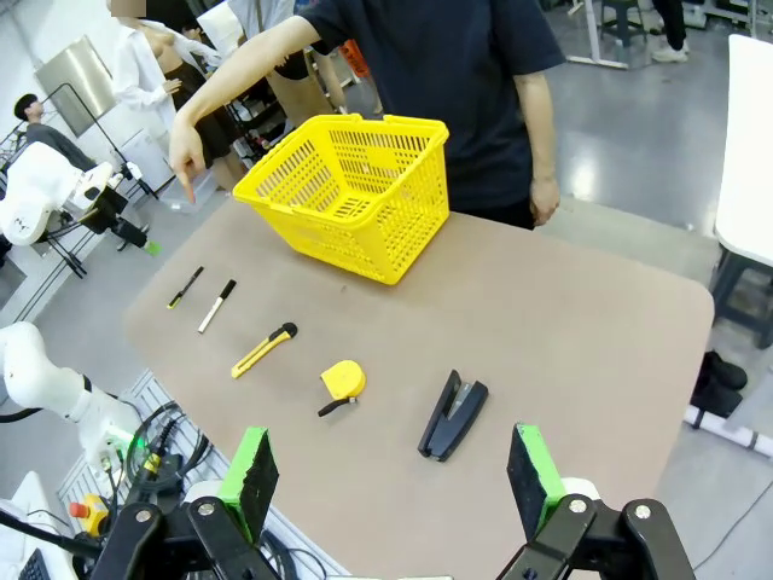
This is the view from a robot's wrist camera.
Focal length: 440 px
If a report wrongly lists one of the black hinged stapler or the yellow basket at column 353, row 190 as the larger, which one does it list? the black hinged stapler
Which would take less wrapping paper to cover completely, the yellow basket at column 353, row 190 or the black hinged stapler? the black hinged stapler
